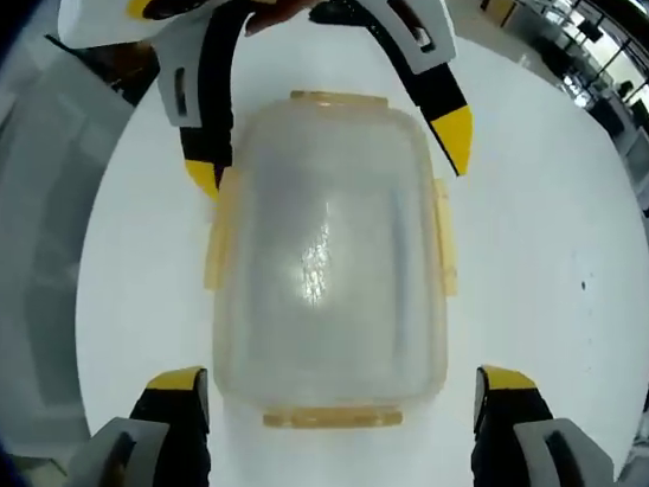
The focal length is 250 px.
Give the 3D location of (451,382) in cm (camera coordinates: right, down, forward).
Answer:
(10.1, 11.1, 16.0)

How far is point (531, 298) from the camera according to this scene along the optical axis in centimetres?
18.2

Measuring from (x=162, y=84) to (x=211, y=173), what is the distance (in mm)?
63

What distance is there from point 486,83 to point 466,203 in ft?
0.85

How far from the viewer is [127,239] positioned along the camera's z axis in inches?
7.07

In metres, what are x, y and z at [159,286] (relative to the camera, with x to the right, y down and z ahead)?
(-0.136, 0.033, 0.171)

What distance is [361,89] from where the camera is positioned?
0.24m

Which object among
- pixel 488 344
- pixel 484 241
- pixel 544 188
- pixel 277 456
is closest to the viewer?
pixel 277 456

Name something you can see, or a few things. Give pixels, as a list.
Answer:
- yellow latches (335, 415)
- lid (323, 234)
- container (326, 263)

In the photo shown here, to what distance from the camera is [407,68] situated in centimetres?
7.7

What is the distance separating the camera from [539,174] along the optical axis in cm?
22.9

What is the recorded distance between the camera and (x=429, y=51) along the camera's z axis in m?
0.07

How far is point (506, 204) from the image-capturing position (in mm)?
210

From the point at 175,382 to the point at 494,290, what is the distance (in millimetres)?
238

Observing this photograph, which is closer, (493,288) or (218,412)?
(218,412)

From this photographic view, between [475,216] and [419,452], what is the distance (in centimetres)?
21.7

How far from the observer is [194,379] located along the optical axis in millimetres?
83

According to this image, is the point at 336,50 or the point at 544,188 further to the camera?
the point at 336,50
